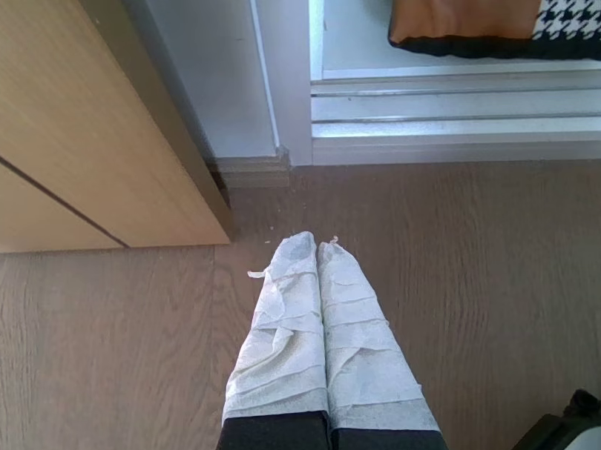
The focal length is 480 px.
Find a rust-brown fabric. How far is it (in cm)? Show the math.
Pixel: (507, 23)
Endpoints: (391, 21), (535, 21)
Size in pixels = 535 − 391 = 144 px
Physical size ≈ 17.5 cm
Depth = focal length × physical size / size in pixels = 480 × 17.5 / 144 = 58.3 cm
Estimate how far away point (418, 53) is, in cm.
62.0
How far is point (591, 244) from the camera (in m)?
0.673
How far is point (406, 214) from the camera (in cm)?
70.7
